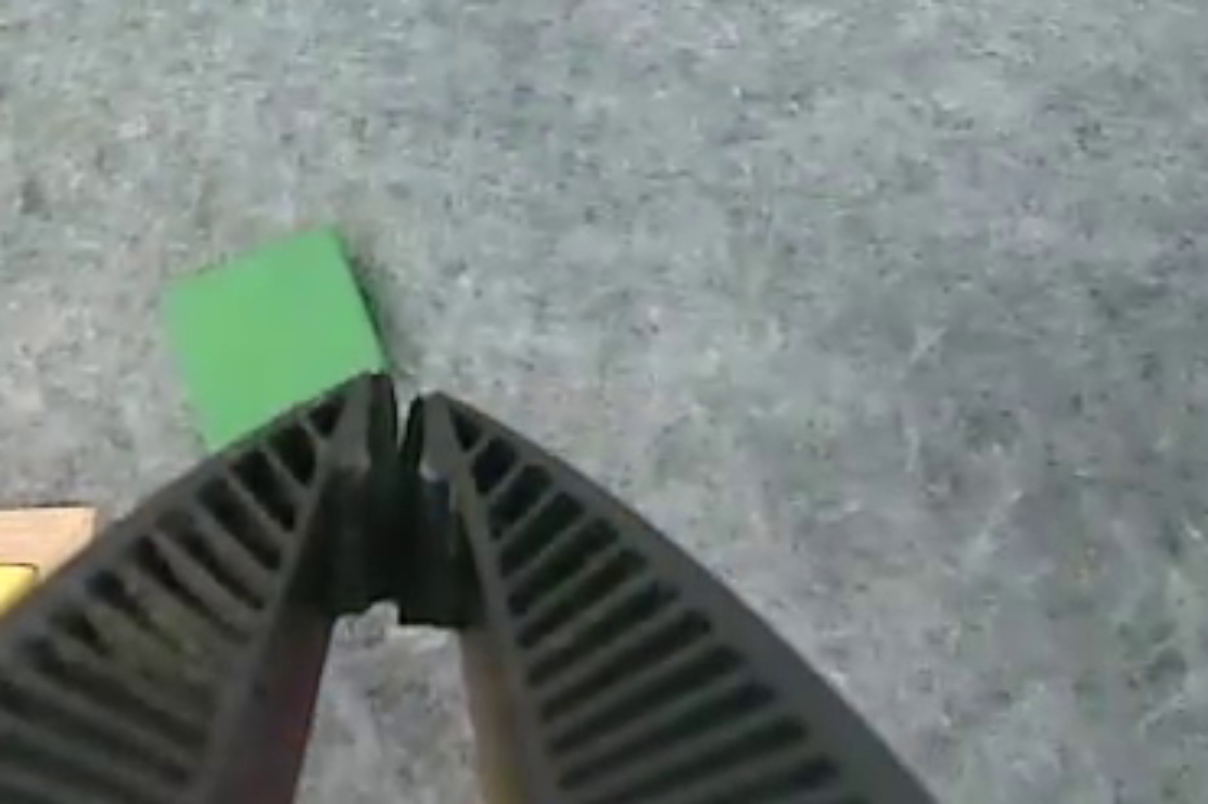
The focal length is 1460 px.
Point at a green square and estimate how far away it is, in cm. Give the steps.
Pixel: (271, 330)
Edges: (180, 372), (362, 294)
Size in the image = sqrt((362 - 180)^2 + (372 - 294)^2) = 198 px
Actual size: about 3.7 cm
Distance from the camera = focal length * actual size / size in the image = 1460 * 3.7 / 198 = 27.3 cm
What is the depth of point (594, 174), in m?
0.29
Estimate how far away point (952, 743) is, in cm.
24.1
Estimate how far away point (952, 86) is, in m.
0.29
